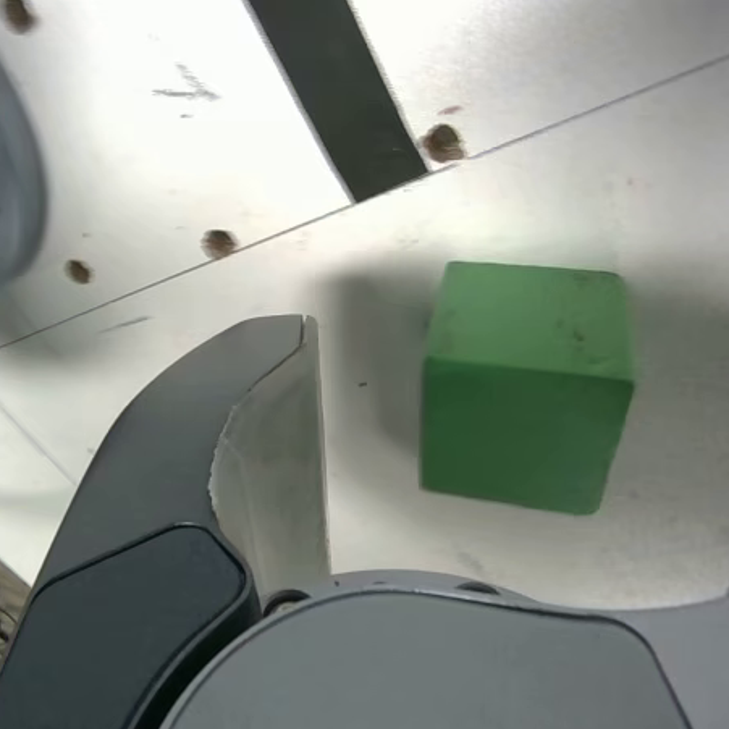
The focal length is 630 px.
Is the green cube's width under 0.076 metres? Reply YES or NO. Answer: YES
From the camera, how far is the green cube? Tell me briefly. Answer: It's about 0.122 metres away.
